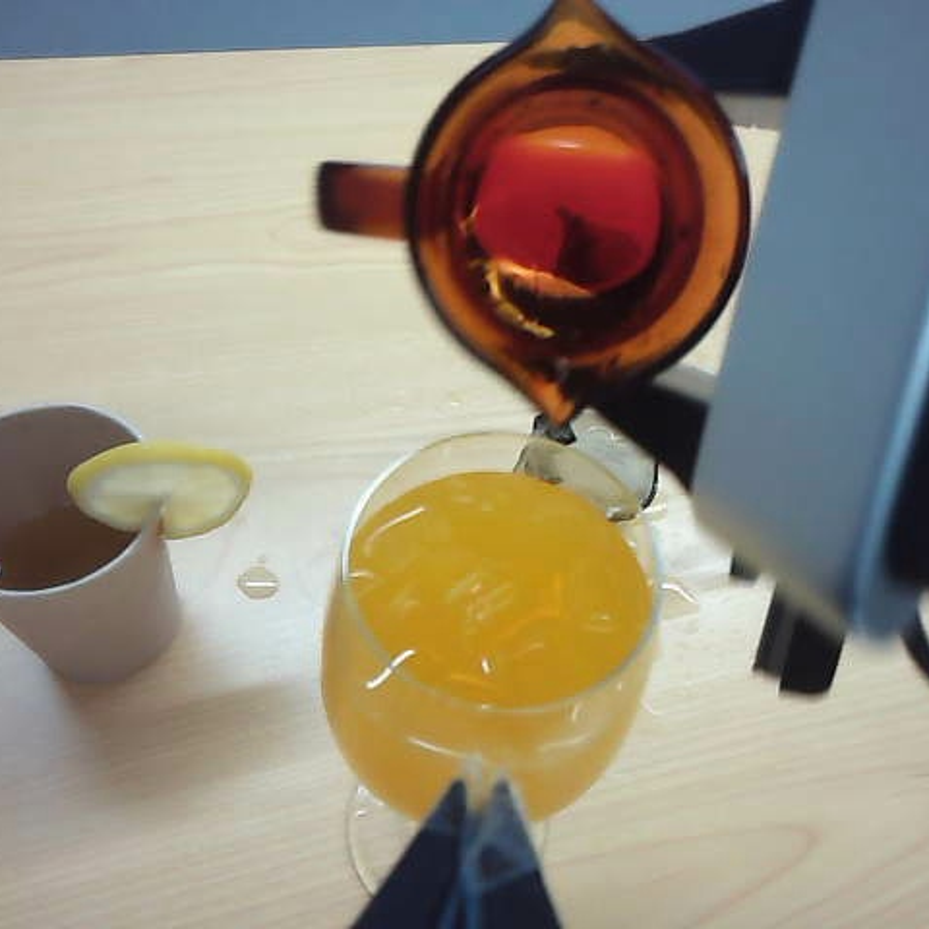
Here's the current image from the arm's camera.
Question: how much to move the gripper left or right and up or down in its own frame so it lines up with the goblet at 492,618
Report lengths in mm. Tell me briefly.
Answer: It's 5 millimetres to the left and 35 millimetres down.

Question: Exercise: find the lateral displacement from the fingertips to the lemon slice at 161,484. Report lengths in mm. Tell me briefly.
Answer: It comes to 120 millimetres to the left.

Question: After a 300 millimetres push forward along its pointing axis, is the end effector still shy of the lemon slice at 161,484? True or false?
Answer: False

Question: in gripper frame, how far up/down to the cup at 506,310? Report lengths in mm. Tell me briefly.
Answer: Go 26 millimetres up.

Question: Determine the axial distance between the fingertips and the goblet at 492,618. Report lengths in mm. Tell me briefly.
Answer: About 78 millimetres.

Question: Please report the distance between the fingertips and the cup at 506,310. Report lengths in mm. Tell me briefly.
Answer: That's about 94 millimetres.

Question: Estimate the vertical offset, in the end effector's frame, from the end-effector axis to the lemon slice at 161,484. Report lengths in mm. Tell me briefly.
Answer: The gripper should go 62 millimetres down.

